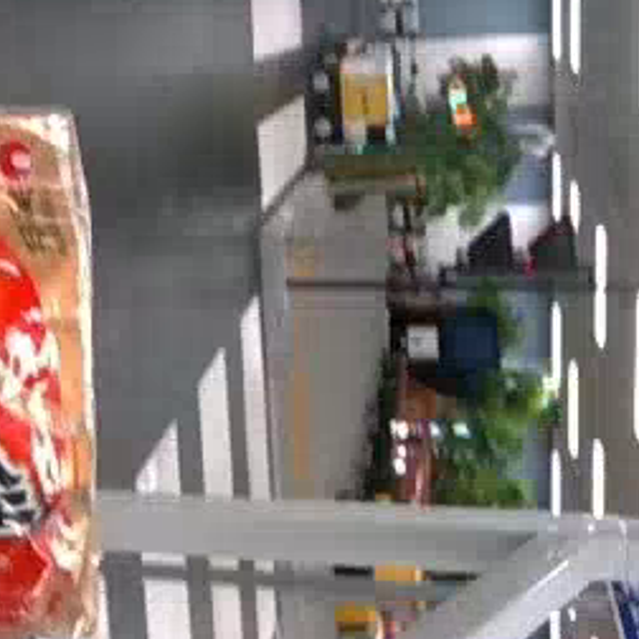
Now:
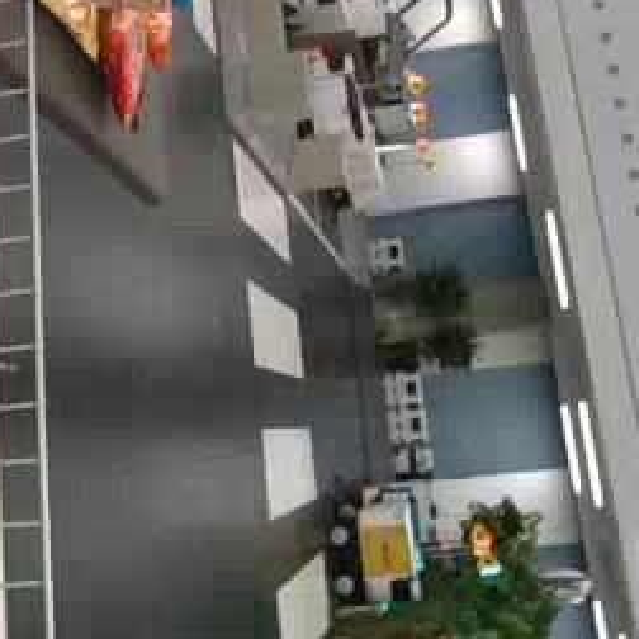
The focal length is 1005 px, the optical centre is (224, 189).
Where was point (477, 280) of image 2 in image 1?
out of view
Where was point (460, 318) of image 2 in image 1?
out of view
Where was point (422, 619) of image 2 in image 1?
[393, 160]
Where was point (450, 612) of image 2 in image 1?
[420, 155]
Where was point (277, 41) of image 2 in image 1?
out of view
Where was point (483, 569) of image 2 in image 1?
[456, 119]
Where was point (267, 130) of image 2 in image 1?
out of view
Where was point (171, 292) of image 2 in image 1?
out of view
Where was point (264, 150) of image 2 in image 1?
out of view
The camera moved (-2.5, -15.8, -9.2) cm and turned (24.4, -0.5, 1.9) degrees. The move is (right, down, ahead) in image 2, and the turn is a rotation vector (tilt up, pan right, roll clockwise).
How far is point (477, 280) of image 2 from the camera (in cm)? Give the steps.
Same point in image 1: out of view, so can't triangulate
Estimated depth ≈ 914.4 cm
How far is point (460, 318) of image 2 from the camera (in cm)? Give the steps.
Same point in image 1: out of view, so can't triangulate
Estimated depth ≈ 912.6 cm
